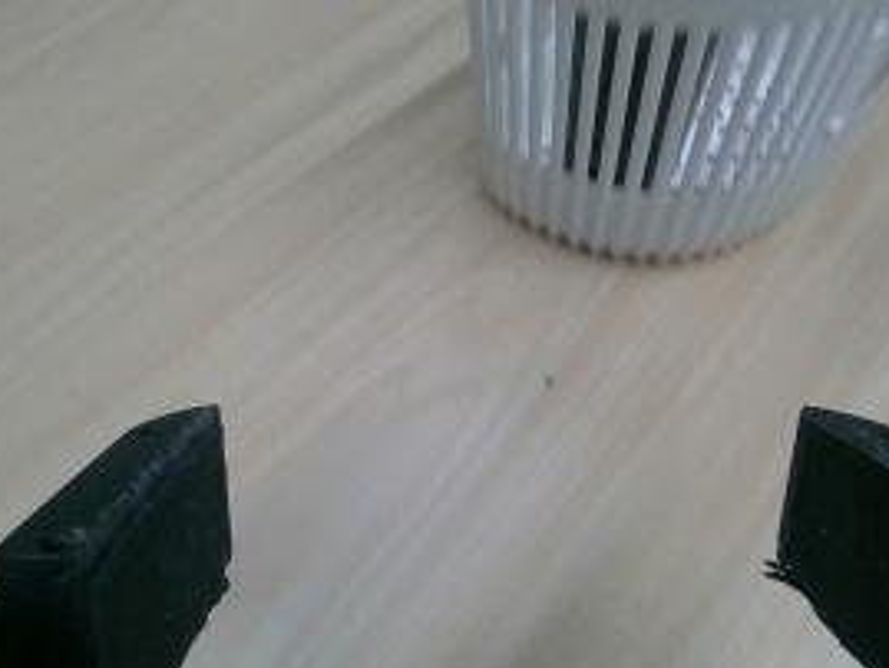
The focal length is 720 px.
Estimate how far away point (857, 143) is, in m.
0.269
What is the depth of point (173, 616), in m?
0.079
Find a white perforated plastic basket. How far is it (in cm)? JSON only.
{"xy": [672, 107], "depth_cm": 18.6}
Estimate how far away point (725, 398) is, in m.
0.209
